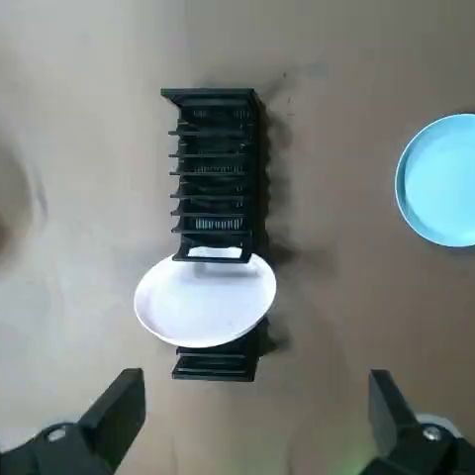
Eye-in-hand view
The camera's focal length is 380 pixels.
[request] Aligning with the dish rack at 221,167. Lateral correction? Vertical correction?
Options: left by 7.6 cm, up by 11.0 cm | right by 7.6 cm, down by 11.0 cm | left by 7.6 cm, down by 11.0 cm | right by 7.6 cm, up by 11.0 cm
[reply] left by 7.6 cm, up by 11.0 cm
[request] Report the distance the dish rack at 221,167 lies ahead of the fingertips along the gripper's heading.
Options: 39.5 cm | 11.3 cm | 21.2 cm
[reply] 39.5 cm
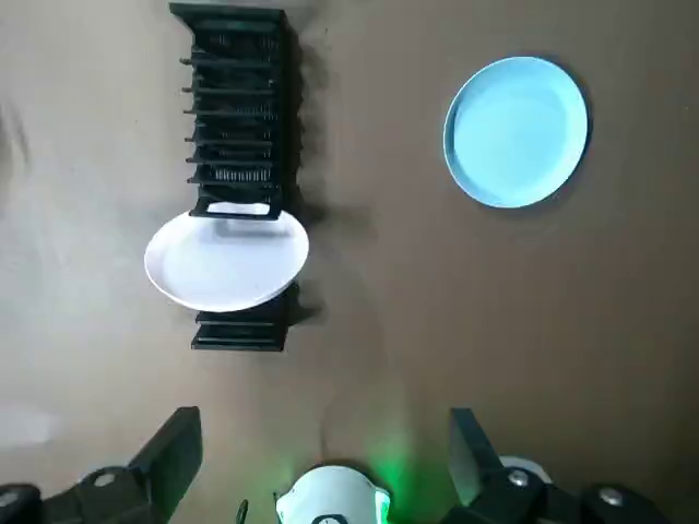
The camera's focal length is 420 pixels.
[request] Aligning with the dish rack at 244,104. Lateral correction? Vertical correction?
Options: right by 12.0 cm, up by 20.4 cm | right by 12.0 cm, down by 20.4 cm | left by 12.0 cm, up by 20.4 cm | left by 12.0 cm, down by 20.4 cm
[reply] left by 12.0 cm, up by 20.4 cm
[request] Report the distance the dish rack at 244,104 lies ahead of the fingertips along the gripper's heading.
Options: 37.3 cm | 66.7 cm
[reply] 37.3 cm
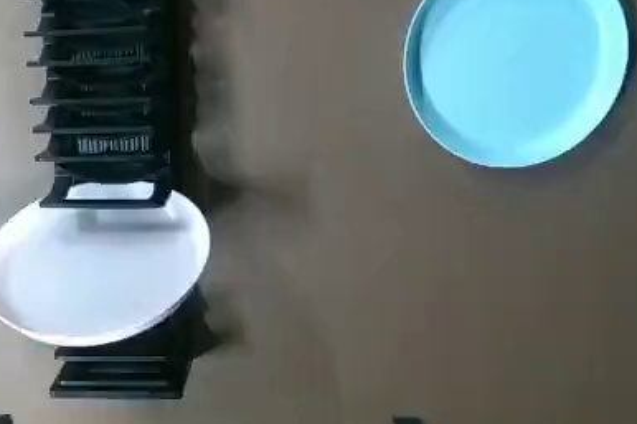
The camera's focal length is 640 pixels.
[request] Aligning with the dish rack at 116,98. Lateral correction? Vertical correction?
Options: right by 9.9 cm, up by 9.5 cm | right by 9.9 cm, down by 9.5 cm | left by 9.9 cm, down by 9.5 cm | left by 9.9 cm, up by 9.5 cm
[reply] left by 9.9 cm, up by 9.5 cm
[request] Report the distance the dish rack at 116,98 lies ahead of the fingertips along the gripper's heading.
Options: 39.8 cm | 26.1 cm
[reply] 39.8 cm
